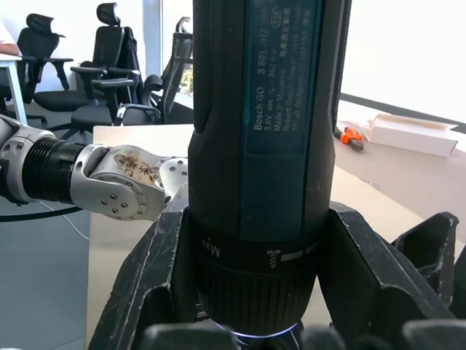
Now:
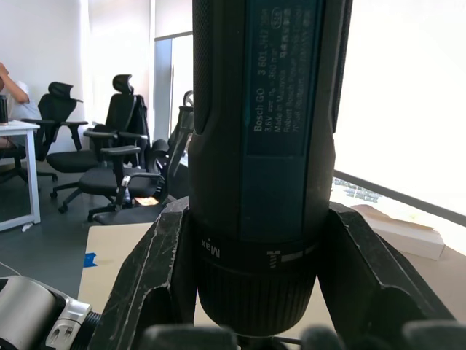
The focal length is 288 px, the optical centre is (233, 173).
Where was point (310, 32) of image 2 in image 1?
on the gripper
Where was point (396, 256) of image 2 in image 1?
on the gripper
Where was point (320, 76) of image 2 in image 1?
on the gripper
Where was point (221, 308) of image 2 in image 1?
on the gripper
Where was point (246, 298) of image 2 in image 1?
on the gripper
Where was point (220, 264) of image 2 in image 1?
on the gripper
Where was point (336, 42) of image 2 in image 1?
on the gripper
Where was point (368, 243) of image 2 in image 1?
on the gripper
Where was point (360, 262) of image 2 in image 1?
on the gripper
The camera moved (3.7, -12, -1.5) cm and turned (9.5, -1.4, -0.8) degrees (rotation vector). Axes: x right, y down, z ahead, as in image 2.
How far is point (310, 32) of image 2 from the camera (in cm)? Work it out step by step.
Match in image 1: it moves with the camera, so can't triangulate
Estimated depth ≈ 5.8 cm
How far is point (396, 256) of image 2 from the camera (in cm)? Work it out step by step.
Match in image 1: it moves with the camera, so can't triangulate
Estimated depth ≈ 6.2 cm
